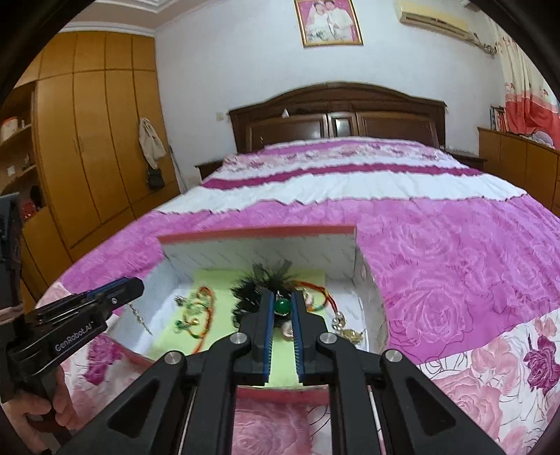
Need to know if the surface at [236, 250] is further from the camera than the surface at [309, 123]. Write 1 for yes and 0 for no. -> 0
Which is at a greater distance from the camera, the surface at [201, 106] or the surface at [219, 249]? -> surface at [201, 106]
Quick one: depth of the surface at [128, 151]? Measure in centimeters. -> 154
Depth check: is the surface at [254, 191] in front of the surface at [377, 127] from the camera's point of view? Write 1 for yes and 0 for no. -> 1
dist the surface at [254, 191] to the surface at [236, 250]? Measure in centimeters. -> 49
